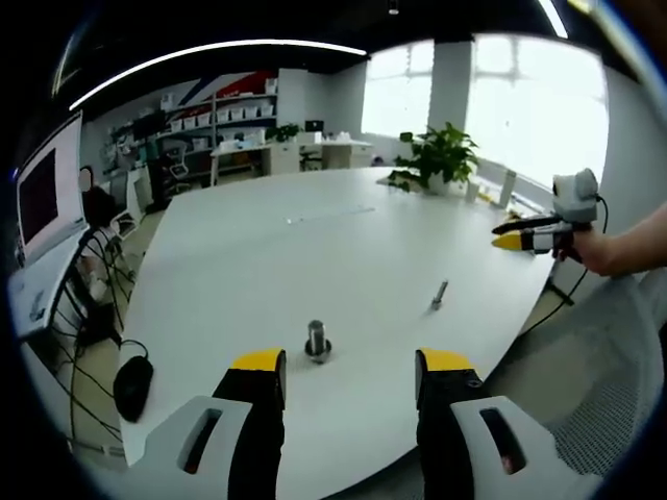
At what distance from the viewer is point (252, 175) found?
388.1cm

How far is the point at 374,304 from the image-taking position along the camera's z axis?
37.4 cm

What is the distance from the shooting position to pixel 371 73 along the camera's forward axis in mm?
3374

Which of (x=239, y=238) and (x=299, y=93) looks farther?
(x=299, y=93)

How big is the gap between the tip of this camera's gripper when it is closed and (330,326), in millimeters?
216

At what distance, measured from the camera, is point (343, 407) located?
0.724ft

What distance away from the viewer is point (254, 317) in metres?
0.329

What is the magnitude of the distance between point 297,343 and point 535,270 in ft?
2.239

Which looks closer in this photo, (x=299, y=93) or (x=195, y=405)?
(x=195, y=405)

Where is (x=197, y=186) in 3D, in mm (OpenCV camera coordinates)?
(-2980, -1331, 3519)

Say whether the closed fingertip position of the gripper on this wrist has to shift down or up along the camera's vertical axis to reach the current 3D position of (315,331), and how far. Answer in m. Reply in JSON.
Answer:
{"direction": "down", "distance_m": 0.041}

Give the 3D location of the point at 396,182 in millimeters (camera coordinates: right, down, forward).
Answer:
(216, -309, 913)

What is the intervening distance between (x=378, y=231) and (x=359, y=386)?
432 millimetres

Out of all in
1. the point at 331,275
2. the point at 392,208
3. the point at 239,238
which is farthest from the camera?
the point at 392,208

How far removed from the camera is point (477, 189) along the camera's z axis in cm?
96.8

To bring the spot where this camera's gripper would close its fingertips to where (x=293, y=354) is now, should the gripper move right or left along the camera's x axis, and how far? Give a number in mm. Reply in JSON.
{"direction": "left", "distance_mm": 73}

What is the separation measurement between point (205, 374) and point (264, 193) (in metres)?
0.754

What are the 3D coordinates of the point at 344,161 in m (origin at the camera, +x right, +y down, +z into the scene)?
(-0.042, -1.469, 3.324)

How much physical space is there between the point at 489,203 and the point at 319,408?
1.230 meters

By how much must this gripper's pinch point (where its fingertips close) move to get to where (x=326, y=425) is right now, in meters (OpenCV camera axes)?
(-0.021, 0.149, 0.075)

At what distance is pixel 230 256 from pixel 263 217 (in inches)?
8.64

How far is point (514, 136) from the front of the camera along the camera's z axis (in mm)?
1712

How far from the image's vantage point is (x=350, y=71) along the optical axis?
3.823 m

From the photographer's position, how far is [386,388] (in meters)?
0.246

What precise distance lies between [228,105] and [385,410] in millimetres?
5957

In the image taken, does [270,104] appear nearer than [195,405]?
No

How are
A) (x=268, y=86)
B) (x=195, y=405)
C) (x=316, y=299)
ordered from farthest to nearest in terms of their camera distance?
(x=268, y=86)
(x=316, y=299)
(x=195, y=405)
